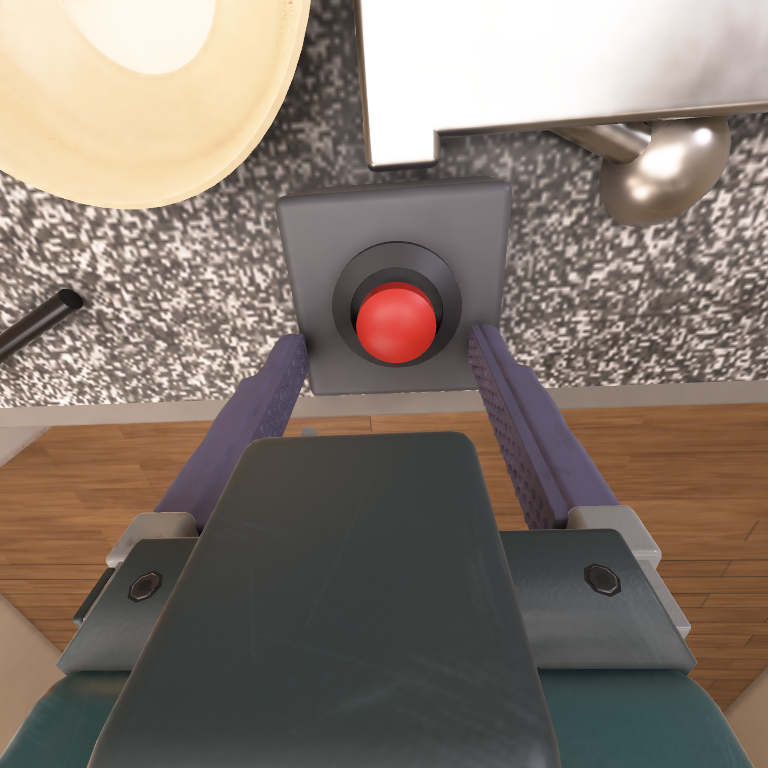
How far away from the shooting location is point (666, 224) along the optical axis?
0.180 metres

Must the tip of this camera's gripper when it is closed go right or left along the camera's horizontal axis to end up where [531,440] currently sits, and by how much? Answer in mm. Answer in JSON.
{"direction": "right", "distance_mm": 36}

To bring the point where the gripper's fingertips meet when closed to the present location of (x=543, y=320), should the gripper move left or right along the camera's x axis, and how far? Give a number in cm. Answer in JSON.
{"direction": "right", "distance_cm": 8.5}

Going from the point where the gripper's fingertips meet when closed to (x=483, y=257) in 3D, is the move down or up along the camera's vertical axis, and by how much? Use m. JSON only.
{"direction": "up", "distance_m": 0.033}

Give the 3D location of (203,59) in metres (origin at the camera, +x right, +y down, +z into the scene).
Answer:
(-0.070, -0.126, 0.148)

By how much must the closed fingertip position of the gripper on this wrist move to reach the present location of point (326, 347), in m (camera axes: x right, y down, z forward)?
(-0.028, 0.000, 0.005)

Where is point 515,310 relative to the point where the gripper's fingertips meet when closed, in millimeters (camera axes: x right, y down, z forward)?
(69, -23, 36)

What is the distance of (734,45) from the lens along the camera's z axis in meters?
0.128

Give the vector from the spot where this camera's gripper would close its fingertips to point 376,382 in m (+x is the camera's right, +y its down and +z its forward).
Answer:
(-0.005, 0.016, 0.014)

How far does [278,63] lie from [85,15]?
8.1 centimetres

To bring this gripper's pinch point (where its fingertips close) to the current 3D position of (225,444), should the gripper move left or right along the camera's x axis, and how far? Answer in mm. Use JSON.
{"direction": "left", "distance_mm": 44}

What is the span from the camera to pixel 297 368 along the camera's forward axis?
5.93 inches

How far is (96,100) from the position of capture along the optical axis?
15.2 cm

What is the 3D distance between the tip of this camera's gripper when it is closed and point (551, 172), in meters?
0.107

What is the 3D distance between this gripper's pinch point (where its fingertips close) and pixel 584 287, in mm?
111

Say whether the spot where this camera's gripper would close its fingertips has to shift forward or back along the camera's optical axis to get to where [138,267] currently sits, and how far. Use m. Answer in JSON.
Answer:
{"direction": "forward", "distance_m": 0.032}

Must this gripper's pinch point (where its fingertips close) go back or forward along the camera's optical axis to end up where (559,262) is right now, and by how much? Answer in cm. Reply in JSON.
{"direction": "forward", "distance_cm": 2.2}

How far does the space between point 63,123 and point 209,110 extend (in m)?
0.057

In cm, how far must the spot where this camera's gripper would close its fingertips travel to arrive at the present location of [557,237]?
10.0

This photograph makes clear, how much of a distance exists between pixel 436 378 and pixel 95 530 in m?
2.187
